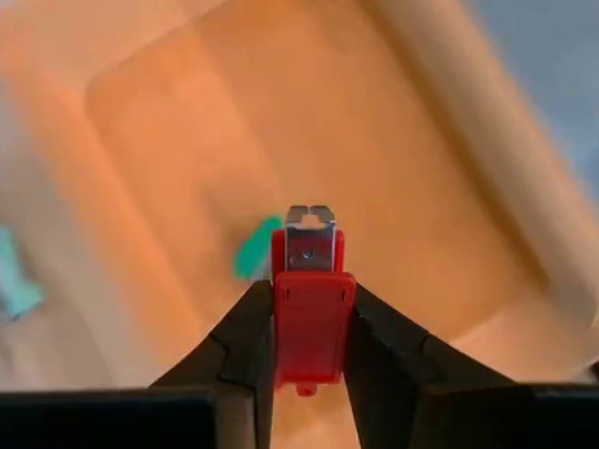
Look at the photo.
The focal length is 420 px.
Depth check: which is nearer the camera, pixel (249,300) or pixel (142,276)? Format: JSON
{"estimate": "pixel (249,300)"}
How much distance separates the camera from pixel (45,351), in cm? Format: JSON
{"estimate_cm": 22.1}
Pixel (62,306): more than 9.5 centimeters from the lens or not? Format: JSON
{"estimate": true}
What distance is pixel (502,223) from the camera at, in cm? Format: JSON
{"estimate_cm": 23.6}
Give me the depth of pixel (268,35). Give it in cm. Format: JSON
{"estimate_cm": 23.9}
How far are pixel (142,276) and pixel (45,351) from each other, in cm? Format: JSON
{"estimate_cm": 6.8}
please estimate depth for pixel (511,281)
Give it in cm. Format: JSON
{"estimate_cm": 23.4}
